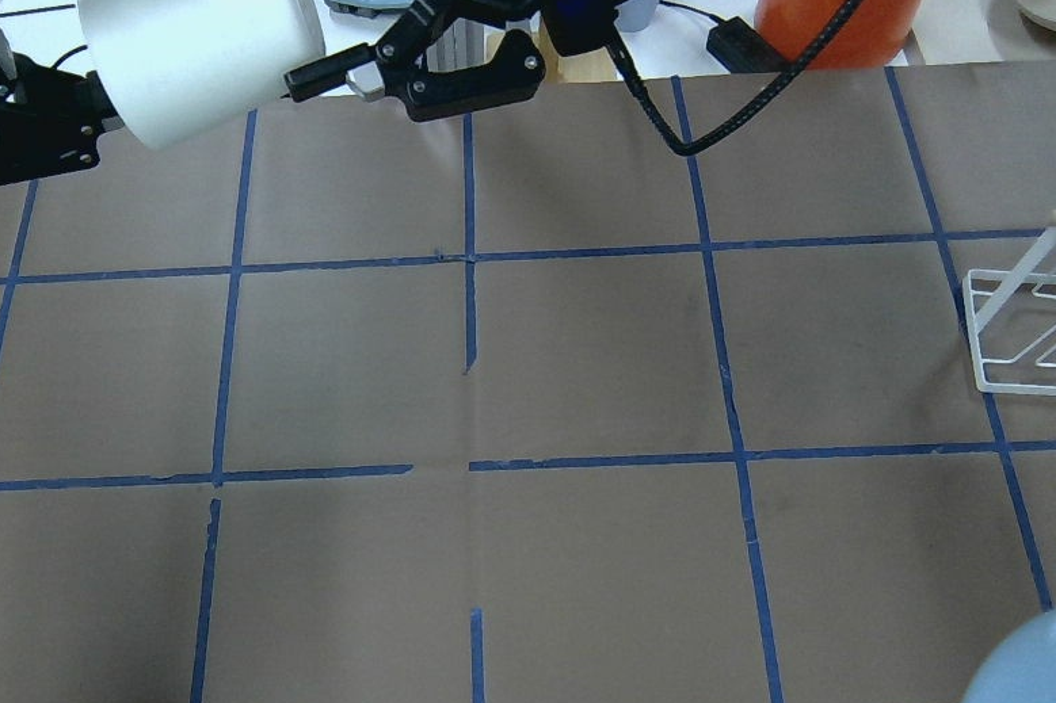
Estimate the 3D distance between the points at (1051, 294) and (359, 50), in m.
0.805
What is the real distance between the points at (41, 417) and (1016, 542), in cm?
91.5
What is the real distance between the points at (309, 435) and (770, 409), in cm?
43.9
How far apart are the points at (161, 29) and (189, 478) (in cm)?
56.5
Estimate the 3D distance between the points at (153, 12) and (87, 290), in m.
0.667
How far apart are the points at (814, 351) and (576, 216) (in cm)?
27.9
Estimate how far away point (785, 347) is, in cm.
91.7
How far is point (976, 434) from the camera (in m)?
0.870
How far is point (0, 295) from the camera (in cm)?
99.4
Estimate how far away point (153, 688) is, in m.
0.812
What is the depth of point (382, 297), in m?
0.967
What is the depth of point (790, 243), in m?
0.966
